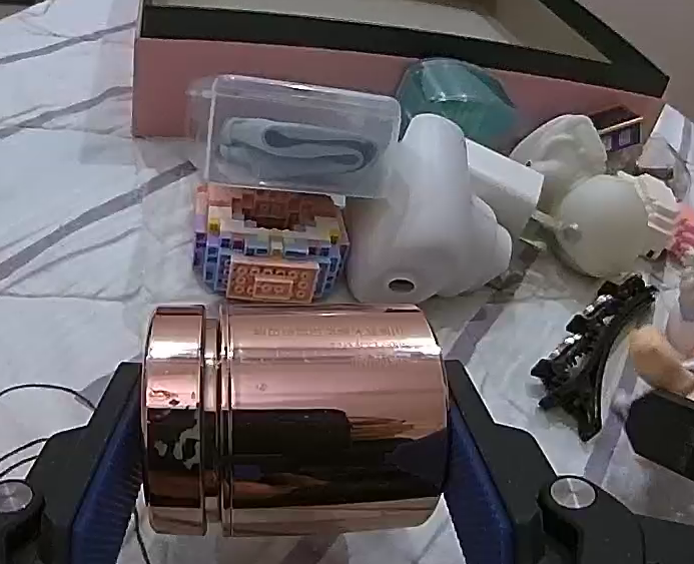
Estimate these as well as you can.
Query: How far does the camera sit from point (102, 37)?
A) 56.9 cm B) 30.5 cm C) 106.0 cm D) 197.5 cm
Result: B) 30.5 cm
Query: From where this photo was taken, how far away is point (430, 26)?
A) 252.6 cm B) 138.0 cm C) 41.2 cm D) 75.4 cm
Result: C) 41.2 cm
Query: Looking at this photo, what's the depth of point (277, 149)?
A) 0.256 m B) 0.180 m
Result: B) 0.180 m
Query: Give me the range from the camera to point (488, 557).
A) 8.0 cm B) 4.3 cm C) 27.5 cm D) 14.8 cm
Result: A) 8.0 cm
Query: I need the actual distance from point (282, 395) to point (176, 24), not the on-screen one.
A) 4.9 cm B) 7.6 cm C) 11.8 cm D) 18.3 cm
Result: D) 18.3 cm
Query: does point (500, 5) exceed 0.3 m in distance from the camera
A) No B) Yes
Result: B) Yes
